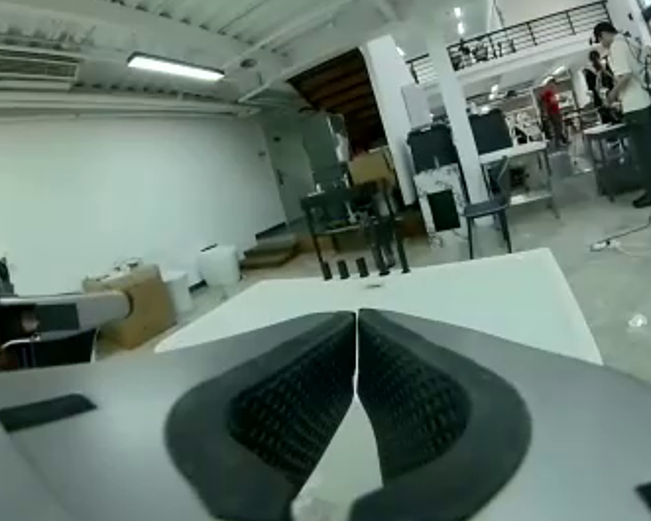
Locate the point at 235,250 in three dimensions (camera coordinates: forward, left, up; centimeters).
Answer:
(400.9, 120.6, 10.0)

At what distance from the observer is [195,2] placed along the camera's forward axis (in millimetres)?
1833

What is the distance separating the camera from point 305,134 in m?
3.921

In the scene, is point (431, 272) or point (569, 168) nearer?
point (431, 272)

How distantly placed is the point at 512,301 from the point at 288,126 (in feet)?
16.249

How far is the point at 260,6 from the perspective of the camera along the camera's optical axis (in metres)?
2.125

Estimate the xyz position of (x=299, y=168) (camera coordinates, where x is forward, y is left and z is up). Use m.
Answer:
(5.012, 0.471, 1.585)

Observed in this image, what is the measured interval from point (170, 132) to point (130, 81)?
2.982 ft

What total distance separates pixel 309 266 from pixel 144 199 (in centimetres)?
220.5

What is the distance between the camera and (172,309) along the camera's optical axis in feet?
9.940

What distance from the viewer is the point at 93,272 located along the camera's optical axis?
9.574 feet

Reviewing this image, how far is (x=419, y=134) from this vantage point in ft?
10.599

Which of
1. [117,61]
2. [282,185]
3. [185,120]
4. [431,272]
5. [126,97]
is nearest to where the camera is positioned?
[431,272]

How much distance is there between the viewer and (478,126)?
284.4 centimetres

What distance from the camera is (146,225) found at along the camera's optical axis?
345.7 cm

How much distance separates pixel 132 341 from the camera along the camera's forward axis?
2573 mm

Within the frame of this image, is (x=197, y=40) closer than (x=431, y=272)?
No

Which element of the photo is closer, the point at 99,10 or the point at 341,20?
the point at 99,10

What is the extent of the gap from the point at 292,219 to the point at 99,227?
3.079 metres

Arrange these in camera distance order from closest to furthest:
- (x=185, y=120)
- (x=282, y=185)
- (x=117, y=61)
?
(x=117, y=61) → (x=185, y=120) → (x=282, y=185)

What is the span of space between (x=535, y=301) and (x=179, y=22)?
10.846ft

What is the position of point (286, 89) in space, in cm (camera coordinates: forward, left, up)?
(427.3, 71.0, 273.3)

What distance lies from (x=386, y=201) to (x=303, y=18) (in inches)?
89.73
